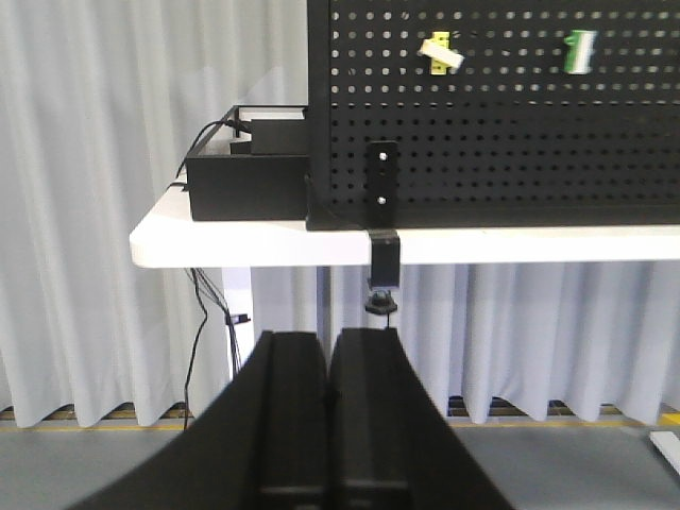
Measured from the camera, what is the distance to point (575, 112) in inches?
20.27

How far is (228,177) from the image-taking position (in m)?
0.564

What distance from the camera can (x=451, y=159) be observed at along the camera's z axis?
1.736 feet

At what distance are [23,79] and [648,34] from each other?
1193 mm

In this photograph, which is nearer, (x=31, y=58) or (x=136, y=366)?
(x=31, y=58)

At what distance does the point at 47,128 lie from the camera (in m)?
1.226

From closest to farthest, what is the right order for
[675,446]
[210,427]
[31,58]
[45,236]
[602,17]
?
[210,427]
[602,17]
[31,58]
[45,236]
[675,446]

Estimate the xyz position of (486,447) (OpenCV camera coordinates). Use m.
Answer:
(0.429, 0.584, 1.431)

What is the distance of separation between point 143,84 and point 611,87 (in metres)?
1.021

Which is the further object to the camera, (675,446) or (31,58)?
(675,446)

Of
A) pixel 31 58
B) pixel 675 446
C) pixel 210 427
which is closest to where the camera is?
pixel 210 427

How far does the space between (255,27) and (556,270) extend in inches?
37.06

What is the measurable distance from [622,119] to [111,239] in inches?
44.82

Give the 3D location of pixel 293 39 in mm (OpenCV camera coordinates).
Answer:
(-78, -439, 1191)

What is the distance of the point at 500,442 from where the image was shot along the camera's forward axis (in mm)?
1448

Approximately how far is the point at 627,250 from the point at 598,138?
12.0 cm

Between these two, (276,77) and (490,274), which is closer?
(276,77)

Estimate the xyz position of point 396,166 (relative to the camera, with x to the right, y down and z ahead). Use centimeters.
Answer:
(6.9, -6.7, 52.9)

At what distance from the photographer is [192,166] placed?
55.8cm

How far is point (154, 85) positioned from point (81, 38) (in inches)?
6.79

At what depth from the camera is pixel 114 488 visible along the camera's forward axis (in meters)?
0.065

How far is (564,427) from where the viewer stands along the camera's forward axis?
1501 mm

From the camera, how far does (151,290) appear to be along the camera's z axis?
138.3cm
